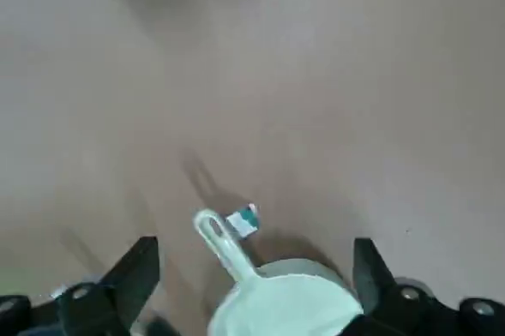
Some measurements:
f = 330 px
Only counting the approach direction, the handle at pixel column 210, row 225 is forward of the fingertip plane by 10.8 in.
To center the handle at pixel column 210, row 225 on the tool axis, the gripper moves 3.3 in to the left and 4.1 in down.
